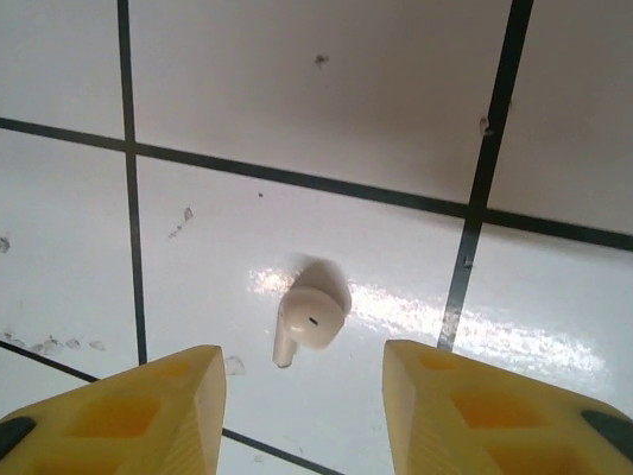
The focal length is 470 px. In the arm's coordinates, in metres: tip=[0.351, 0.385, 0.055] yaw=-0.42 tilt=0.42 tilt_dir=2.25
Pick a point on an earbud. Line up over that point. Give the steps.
Earbud: pixel (309, 320)
Spot straight below the gripper: (355, 281)
Offset right in the picture ≈ -0.013 m
Offset up in the picture ≈ -0.012 m
Picture right, in the arm's axes = (cos(yaw), sin(yaw)) = (cos(-0.42), sin(-0.42)) = (0.913, -0.408)
Picture up, in the arm's axes = (-sin(yaw), cos(yaw)) = (0.408, 0.913)
Move = offset right × picture right + offset up × picture up = -0.013 × (0.913, -0.408) + (-0.012) × (0.408, 0.913) = (-0.017, -0.006) m
Target = tip + move = (0.351, 0.385) + (-0.017, -0.006) = (0.334, 0.379) m
Length of the move = √((-0.017)² + (-0.006)²) = 0.018 m
Lined up before the move (within 0.02 m)? 0.018 < 0.02, so yes
